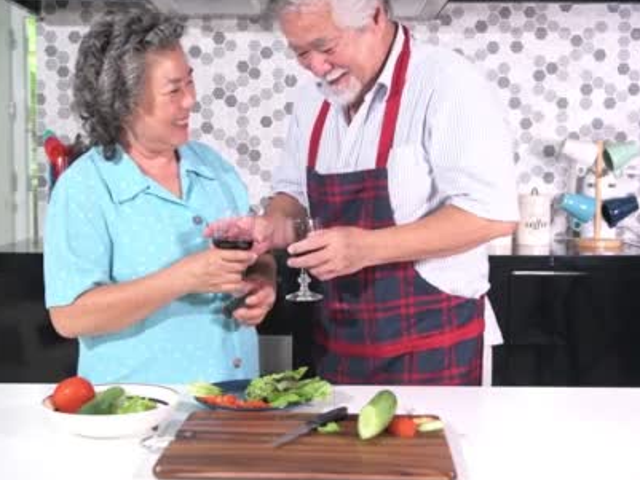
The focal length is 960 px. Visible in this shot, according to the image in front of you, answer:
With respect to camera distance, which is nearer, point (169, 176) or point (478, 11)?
point (169, 176)

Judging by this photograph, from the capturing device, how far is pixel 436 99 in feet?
7.26

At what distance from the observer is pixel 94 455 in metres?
1.53

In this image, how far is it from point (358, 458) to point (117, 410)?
17.5 inches

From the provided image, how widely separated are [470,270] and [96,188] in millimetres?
899

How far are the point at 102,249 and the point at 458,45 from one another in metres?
2.41

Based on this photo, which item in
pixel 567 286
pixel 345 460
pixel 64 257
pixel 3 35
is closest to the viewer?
pixel 345 460

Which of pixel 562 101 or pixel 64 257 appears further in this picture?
pixel 562 101

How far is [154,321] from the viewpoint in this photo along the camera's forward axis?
6.89 feet

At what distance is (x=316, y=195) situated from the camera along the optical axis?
8.04 feet

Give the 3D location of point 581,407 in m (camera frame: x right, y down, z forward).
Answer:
(0.50, 0.32, 1.83)

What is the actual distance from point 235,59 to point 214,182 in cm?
192

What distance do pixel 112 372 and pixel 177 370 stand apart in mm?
141

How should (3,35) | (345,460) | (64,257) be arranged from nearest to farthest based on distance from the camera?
(345,460) < (64,257) < (3,35)

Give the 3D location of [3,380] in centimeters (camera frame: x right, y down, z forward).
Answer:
(-116, 52, 353)

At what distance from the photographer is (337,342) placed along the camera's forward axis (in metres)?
2.40

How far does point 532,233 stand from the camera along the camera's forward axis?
12.3 ft

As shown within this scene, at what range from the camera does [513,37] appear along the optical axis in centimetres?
407

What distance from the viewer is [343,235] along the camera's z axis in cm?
206

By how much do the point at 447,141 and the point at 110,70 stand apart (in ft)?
2.51

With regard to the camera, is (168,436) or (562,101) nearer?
(168,436)

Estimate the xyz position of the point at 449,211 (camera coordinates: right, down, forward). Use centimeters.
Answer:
(29, -6, 216)

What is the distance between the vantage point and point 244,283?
6.74 ft
